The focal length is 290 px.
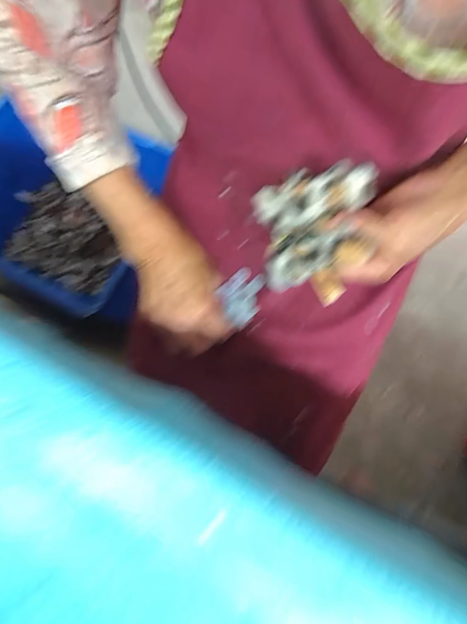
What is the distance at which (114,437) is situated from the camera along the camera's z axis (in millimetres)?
175

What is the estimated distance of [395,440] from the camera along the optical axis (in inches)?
35.47

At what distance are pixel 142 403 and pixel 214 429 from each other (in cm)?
4.9

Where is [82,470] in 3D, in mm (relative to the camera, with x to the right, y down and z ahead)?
(-83, 86, 167)

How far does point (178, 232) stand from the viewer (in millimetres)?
288

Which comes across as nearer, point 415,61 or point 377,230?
point 415,61

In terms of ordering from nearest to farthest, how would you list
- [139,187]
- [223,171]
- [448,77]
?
[448,77] < [139,187] < [223,171]

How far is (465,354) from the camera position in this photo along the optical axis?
2.930 ft

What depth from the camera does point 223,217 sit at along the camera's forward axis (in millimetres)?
337

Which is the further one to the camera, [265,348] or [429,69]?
[265,348]

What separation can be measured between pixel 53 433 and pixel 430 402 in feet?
3.306

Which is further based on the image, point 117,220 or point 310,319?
point 310,319

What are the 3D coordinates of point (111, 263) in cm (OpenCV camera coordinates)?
(-39.9, -16.2, 94.8)

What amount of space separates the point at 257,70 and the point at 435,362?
40.23 inches

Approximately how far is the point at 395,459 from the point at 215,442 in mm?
931

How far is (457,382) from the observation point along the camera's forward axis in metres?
0.868

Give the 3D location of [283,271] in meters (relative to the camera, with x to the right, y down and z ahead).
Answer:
(0.044, -0.037, 0.253)

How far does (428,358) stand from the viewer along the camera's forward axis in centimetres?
93.3

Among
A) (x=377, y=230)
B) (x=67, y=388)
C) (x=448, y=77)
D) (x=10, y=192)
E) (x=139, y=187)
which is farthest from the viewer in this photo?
(x=10, y=192)

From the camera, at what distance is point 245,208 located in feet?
1.057

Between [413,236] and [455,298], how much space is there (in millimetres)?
962

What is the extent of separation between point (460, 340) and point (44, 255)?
1.390 metres

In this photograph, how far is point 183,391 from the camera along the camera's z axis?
0.690 ft
